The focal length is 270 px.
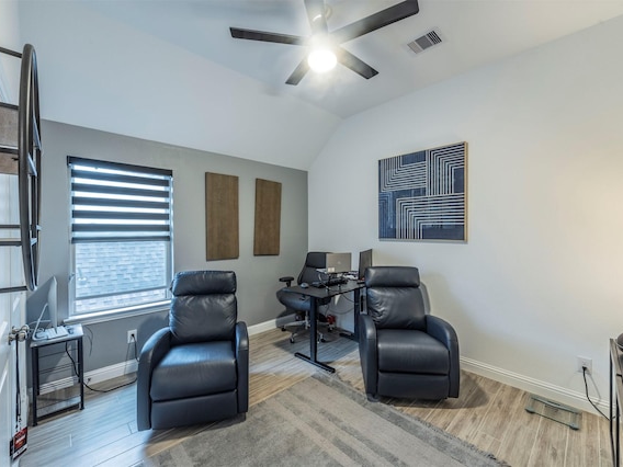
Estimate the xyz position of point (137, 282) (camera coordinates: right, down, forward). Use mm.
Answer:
(-1899, 533, 2933)

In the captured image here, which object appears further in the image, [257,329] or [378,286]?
[257,329]

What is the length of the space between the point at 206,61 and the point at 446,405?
3.75m

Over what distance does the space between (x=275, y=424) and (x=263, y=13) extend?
3.11 metres

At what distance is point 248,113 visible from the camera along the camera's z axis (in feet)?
10.6

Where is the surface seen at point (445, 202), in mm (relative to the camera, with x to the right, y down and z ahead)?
(1447, -337, 2900)

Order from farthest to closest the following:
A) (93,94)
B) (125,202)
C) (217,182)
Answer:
(217,182), (125,202), (93,94)

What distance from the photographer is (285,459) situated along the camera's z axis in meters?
1.75

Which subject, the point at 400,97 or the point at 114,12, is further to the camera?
the point at 400,97

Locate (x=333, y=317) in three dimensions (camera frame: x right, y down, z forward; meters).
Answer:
(0.34, 1.25, 4.00)

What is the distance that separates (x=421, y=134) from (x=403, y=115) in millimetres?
362

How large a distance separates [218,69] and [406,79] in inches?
77.1

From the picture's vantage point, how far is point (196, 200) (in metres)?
3.29

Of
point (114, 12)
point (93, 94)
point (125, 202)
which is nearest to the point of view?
point (114, 12)

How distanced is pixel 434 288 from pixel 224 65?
3.22 m

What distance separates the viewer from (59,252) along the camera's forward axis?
2.43 meters

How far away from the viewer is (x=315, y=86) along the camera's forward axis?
3.03 meters

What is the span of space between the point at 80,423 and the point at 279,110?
11.7ft

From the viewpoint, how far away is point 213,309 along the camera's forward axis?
2.55 metres

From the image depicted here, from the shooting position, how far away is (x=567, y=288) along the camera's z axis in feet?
7.49

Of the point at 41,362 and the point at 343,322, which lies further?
the point at 343,322

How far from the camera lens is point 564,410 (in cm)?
219

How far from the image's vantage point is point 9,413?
1.37m
